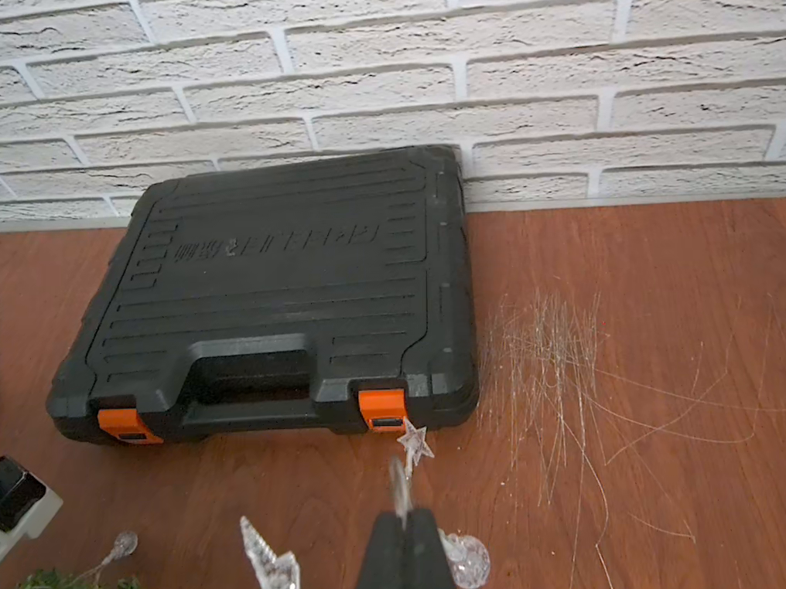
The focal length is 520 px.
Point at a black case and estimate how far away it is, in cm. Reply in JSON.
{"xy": [285, 288], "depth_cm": 47.1}
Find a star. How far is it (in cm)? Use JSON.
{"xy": [414, 440], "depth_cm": 42.5}
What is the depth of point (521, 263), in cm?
54.1
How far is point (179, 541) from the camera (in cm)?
42.2
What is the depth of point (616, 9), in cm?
44.3
